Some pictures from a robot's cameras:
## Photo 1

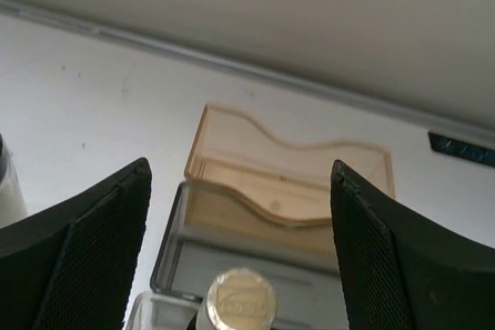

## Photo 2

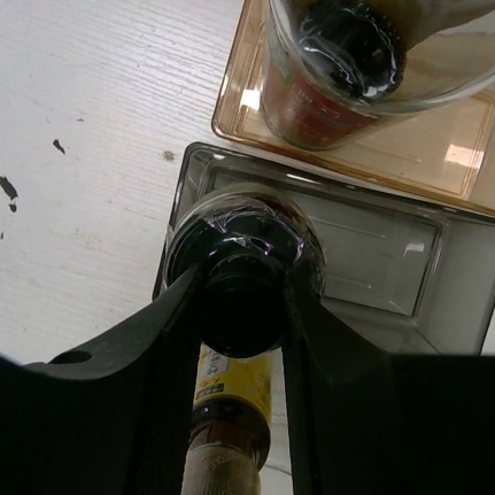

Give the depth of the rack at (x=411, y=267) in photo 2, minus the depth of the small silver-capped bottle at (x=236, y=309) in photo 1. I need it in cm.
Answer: 11.9 centimeters.
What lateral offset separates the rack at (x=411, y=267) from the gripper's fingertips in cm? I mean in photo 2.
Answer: Right by 9.8 centimeters.
